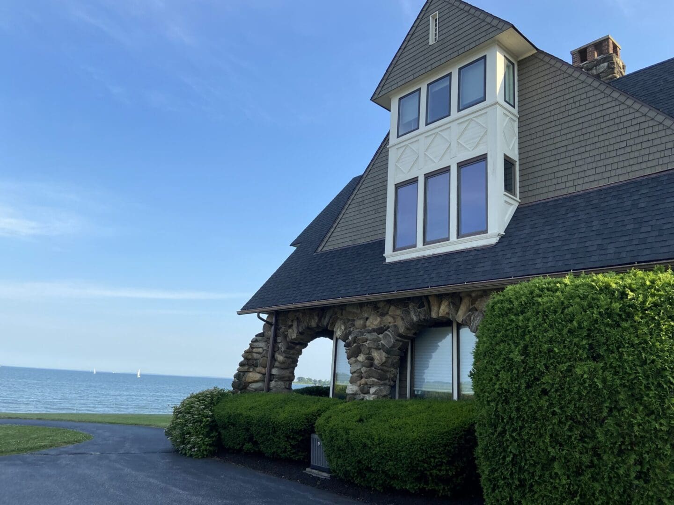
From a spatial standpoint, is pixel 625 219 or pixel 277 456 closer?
pixel 625 219

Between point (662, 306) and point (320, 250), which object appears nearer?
point (662, 306)

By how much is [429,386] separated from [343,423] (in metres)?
2.93

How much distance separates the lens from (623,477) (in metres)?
4.62

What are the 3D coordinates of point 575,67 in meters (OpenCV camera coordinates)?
(4.76, -3.71, 10.04)

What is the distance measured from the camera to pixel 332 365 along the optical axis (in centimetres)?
1272

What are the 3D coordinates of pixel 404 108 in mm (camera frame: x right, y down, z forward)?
(1655, -3521, 12281)

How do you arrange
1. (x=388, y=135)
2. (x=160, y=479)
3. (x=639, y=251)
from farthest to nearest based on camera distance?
1. (x=388, y=135)
2. (x=160, y=479)
3. (x=639, y=251)

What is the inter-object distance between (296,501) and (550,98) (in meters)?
8.98

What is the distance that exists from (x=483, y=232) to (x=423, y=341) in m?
2.72

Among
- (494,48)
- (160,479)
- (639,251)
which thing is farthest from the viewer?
(494,48)

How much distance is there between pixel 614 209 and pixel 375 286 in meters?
4.57

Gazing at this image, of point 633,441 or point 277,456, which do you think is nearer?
point 633,441

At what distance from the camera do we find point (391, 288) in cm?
998

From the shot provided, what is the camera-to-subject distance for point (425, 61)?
11828 millimetres

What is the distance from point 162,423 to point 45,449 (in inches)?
282

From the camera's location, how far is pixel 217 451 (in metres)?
11.0

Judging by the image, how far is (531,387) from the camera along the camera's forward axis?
537 centimetres

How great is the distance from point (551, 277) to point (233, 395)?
802 cm

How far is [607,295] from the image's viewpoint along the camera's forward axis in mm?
5105

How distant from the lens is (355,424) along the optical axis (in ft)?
26.0

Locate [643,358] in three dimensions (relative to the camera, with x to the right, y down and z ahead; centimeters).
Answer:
(284, 98, 465)

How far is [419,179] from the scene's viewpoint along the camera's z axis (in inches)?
441
